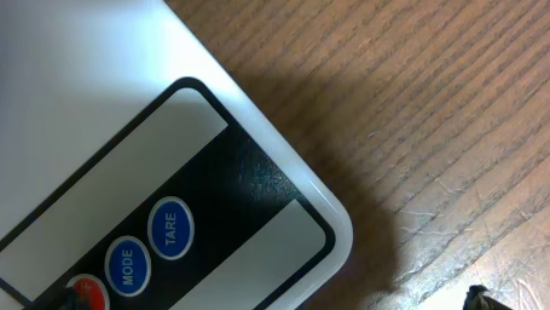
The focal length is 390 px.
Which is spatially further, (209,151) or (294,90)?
(294,90)

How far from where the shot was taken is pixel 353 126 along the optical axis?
0.114m

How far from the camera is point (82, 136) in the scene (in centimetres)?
8.9

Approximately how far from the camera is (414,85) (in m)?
0.115

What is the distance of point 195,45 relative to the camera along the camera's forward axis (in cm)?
9.1

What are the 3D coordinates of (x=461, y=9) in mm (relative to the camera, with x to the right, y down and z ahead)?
(54, -42, 115)

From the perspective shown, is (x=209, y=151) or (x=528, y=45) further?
(x=528, y=45)

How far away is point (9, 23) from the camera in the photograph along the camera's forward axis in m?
0.087

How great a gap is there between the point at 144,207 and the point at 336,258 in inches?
1.94

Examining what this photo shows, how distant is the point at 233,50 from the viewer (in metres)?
0.113

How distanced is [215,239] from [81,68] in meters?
0.049

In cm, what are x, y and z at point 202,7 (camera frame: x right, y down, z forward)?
(-2.0, -4.1, 11.2)

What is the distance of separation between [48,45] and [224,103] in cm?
4.0

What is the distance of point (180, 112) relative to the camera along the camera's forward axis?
0.091 m

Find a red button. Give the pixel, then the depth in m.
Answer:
[92,300], 0.093 m

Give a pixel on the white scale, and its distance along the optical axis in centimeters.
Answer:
(70, 105), 8.9 centimeters

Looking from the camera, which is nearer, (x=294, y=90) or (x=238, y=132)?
(x=238, y=132)

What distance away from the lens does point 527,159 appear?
0.382 ft

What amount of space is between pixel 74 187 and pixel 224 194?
0.034m
